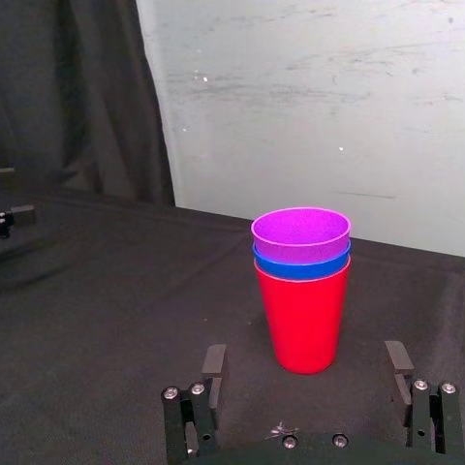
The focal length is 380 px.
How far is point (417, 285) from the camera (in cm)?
36.5
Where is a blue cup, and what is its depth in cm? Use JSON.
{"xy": [317, 270], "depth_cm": 22.5}
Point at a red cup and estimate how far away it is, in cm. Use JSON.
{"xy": [303, 309], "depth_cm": 23.5}
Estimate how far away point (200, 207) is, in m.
0.985
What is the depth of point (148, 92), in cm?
86.8
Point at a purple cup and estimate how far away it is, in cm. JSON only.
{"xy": [299, 234], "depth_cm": 27.3}
